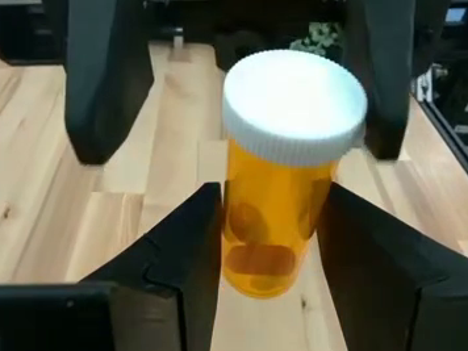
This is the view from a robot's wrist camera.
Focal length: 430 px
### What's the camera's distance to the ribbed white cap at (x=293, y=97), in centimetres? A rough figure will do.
Approximately 8cm.

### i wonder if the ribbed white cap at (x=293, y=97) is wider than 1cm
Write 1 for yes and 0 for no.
1

